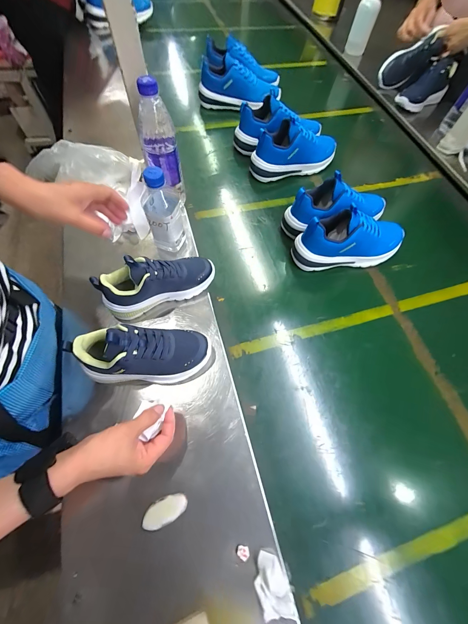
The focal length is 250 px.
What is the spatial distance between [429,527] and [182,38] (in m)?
1.632

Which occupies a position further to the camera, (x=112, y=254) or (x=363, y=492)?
(x=112, y=254)

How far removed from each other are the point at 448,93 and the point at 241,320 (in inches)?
41.71

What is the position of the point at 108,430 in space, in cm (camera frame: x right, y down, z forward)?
(-14.8, 13.9, 29.7)

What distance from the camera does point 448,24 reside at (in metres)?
0.742

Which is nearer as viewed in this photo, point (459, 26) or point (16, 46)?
point (459, 26)

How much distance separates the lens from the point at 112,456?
284mm

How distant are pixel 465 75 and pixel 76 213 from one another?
1230 mm

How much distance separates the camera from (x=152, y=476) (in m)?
0.367

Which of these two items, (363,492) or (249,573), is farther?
(363,492)

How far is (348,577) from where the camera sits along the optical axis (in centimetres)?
34.8

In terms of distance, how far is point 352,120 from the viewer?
2.883ft

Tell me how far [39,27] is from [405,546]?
162.7 cm

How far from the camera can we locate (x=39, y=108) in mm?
1379

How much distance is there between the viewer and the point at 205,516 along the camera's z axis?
346mm

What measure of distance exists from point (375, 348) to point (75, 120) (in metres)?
1.164

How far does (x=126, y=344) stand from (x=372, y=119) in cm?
105.2

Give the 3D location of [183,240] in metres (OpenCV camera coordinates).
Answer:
(-0.109, -0.153, 0.541)

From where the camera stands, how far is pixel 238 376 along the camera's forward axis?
457 mm

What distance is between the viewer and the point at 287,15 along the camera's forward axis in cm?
121.7

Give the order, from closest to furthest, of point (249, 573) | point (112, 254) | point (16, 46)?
1. point (249, 573)
2. point (112, 254)
3. point (16, 46)

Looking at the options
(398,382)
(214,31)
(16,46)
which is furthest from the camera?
(16,46)

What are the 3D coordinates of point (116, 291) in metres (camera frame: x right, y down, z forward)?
(-0.186, -0.033, 0.402)
